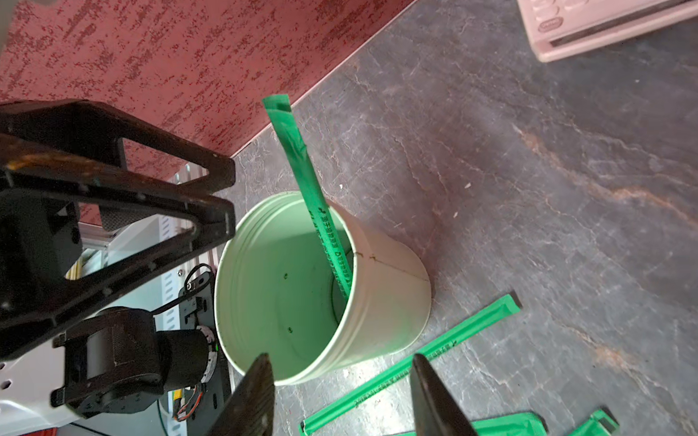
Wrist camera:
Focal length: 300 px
Q1. Which has more distance from the camera: the surface at (663, 233) or the surface at (376, 410)?
A. the surface at (376, 410)
B. the surface at (663, 233)
A1. A

Q2. Can you tell me which is farther away, the surface at (249, 245) or the surface at (231, 367)?
A. the surface at (249, 245)
B. the surface at (231, 367)
A2. B

Q3. Straight-line distance, the surface at (376, 410) to the surface at (610, 263)?
A. 22.2 centimetres
B. 10.2 centimetres
A3. A

Q4. Can you measure the surface at (231, 367) to the surface at (663, 233)?
A. 89.1 centimetres
B. 43.3 centimetres
A4. B

